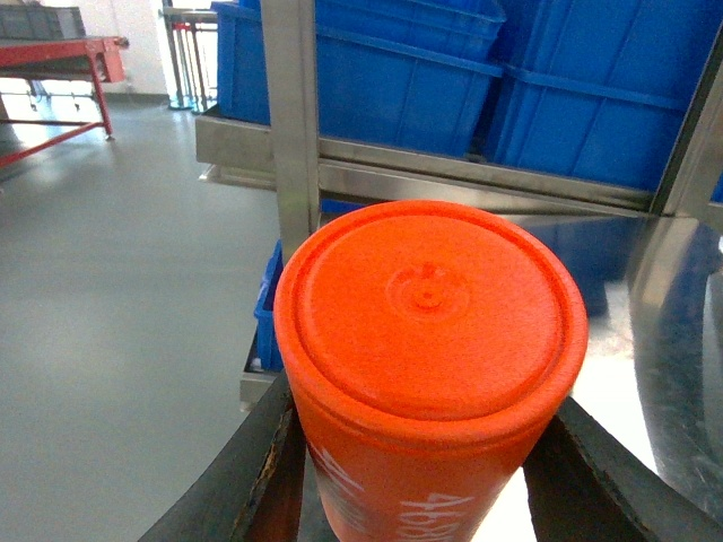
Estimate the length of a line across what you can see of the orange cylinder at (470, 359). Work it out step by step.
Physical size ≈ 4.6 cm
Edges: (297, 407), (587, 327)
Size in pixels = sqrt((587 - 297)^2 + (407 - 327)^2) = 301 px
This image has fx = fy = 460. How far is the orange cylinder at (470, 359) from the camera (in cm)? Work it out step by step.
Depth = focal length * physical size / size in pixels = 460 * 4.6 / 301 = 7.0 cm
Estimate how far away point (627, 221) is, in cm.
72.6
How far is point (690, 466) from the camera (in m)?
0.332
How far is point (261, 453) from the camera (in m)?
0.069
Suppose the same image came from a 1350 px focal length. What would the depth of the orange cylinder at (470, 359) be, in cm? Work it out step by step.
Depth = focal length * physical size / size in pixels = 1350 * 4.6 / 301 = 20.6 cm
